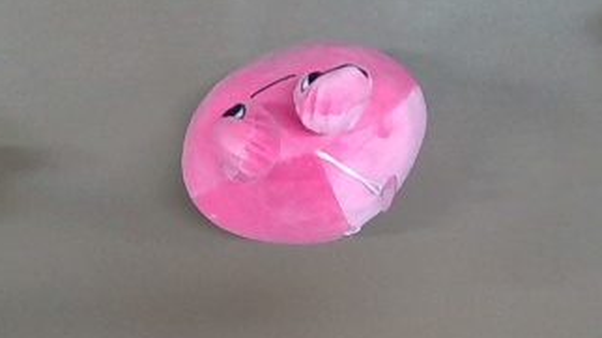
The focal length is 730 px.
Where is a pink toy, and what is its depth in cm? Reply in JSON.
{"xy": [303, 142], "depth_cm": 47.9}
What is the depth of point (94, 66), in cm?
62.5
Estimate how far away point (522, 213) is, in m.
0.64
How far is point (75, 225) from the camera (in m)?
0.66
